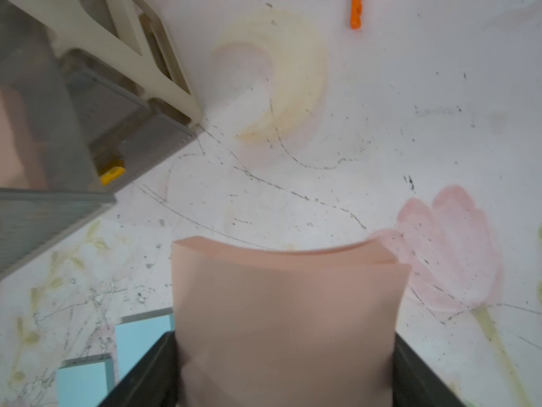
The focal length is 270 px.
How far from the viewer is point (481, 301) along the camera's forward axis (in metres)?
0.229

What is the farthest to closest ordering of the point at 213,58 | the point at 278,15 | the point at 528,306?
the point at 213,58 > the point at 278,15 > the point at 528,306

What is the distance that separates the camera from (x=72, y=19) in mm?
164

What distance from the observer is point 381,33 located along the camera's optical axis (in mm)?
268

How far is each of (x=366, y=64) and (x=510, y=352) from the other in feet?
0.883

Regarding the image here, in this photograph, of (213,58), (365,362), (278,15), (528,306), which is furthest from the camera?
(213,58)

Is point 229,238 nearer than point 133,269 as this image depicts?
Yes

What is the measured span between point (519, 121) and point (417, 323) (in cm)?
18.7

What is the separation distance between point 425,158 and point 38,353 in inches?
20.41

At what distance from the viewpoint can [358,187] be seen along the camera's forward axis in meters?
0.265

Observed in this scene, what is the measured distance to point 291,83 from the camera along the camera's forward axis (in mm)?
292

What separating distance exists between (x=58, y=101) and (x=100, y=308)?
278 millimetres

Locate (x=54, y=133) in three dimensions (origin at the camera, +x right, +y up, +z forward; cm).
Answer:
(-11.0, 3.3, 13.8)

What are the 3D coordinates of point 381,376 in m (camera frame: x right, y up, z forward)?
(0.032, -0.046, 0.079)

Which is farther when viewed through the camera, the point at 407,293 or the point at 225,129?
the point at 225,129

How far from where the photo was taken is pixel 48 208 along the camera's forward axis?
125 mm

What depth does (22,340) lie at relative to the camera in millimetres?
380

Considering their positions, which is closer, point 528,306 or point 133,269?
point 528,306

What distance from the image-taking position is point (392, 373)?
8.3 centimetres

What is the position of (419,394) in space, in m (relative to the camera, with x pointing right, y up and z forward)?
(0.037, -0.044, 0.069)

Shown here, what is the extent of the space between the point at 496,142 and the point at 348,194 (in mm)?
134

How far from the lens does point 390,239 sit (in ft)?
0.830

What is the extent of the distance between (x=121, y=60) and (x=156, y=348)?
7.98 inches
